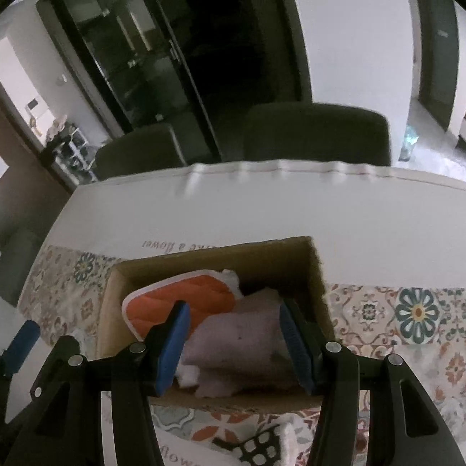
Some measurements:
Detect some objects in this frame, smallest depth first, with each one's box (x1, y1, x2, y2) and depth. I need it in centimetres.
light purple cloth: [181, 288, 296, 397]; 18.7 cm
cardboard box: [96, 237, 333, 413]; 22.7 cm
orange oven mitt: [122, 270, 243, 339]; 26.2 cm
dark chair: [243, 102, 391, 166]; 44.0 cm
dark chair: [94, 123, 186, 180]; 59.4 cm

